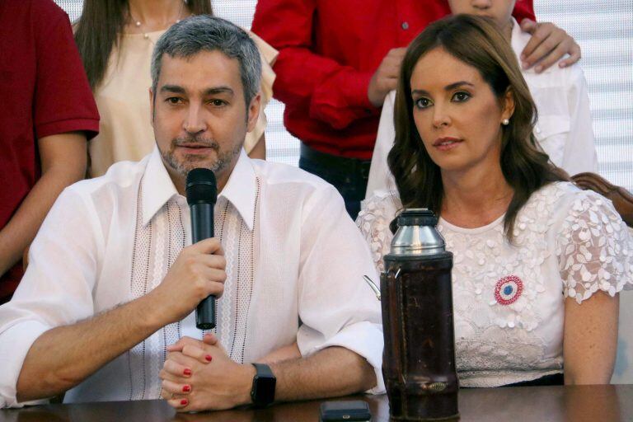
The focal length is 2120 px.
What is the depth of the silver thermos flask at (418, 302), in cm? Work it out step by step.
Opposite edges: (412, 208), (424, 421)
Actual size ≈ 36.8 cm
Size in the image = sqrt((424 - 412)^2 + (421 - 208)^2) = 213 px
Distance = focal length * actual size / size in the image = 2120 * 36.8 / 213 = 366.3 cm
